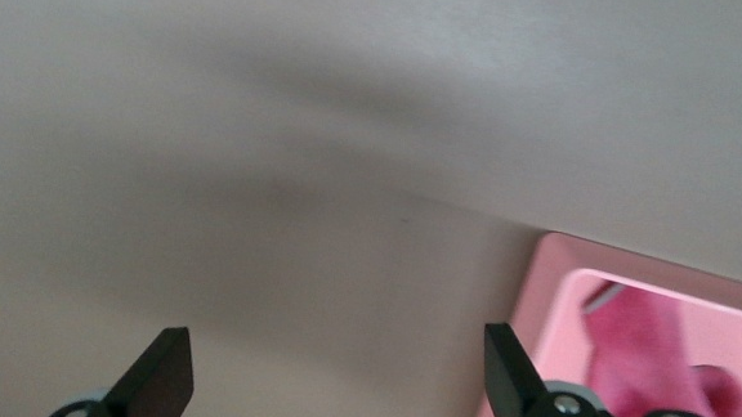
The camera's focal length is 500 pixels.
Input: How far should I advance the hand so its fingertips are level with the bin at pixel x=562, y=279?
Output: About 0.164 metres, forward only.
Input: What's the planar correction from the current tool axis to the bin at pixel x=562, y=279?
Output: Shift 0.139 metres right and 0.046 metres down.
